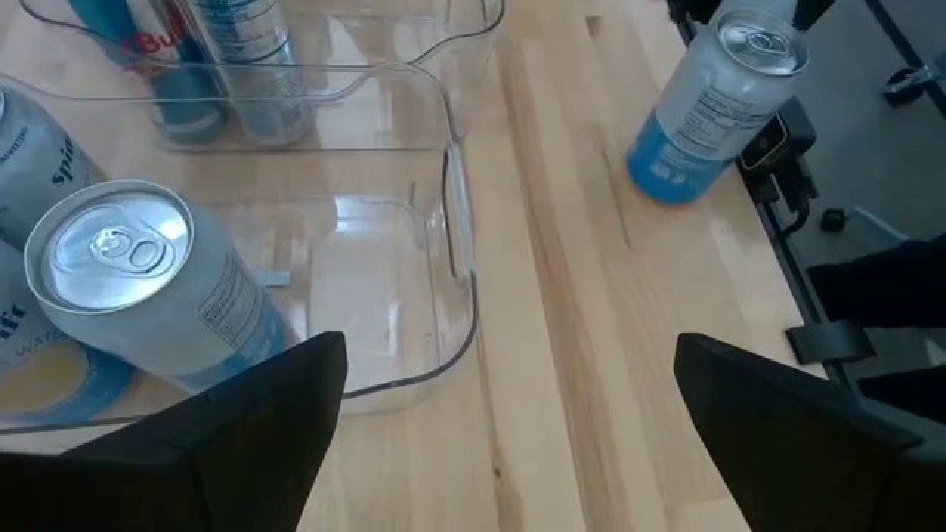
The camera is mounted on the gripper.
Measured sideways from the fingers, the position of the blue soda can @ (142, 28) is 19 centimeters left.
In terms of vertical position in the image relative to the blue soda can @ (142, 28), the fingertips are further down.
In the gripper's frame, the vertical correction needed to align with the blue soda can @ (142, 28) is 9 centimeters up.
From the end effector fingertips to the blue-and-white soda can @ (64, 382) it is 22 centimeters.
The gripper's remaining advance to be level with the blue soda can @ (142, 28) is 19 centimeters.
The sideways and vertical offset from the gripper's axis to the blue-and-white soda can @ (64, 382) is 19 centimeters left and 6 centimeters down.
